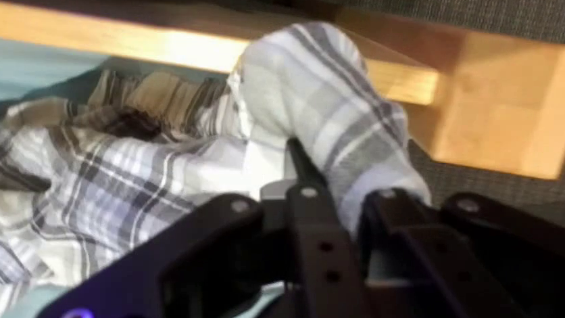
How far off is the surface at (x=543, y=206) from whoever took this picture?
139.1 cm
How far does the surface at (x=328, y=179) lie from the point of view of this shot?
14.3 cm
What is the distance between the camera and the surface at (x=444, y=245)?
10.4 cm
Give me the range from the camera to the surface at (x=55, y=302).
8.7 cm
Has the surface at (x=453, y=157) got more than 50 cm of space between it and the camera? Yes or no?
No
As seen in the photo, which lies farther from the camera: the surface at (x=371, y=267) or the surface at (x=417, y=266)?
The surface at (x=371, y=267)
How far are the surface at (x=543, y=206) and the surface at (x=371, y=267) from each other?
142.4 cm
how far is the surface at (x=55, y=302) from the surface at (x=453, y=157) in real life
22.3 cm
